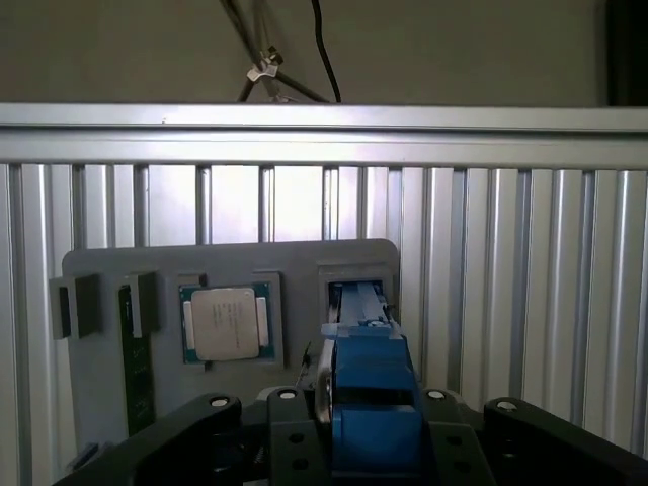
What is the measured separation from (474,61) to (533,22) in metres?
0.184

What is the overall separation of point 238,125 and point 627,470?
0.233 meters

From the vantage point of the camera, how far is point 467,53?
39.93 inches

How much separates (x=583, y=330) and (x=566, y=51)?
1.056 meters

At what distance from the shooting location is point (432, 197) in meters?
0.247

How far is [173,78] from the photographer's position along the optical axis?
103.3 cm

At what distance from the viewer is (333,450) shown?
0.324 feet

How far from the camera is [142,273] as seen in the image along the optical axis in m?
0.227

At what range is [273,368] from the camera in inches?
9.36

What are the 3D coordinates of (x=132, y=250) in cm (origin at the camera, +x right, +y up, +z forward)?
(-11.5, -0.1, 24.1)

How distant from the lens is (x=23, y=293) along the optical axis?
0.252 m

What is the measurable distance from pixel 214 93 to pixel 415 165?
0.925 meters

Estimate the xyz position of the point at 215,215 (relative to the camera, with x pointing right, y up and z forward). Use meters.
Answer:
(-0.067, 0.021, 0.247)

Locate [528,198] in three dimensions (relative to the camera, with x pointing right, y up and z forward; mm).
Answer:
(127, 31, 248)

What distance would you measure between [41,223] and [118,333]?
0.316 feet

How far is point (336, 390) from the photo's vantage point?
0.110 meters

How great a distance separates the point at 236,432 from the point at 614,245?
0.256m

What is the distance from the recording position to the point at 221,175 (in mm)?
247
